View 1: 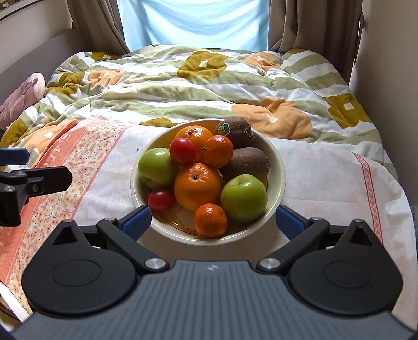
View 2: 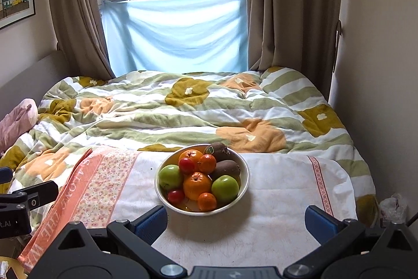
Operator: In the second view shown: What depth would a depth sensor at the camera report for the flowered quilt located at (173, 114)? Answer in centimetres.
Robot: 97.4
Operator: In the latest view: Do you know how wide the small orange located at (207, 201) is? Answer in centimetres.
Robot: 3.6
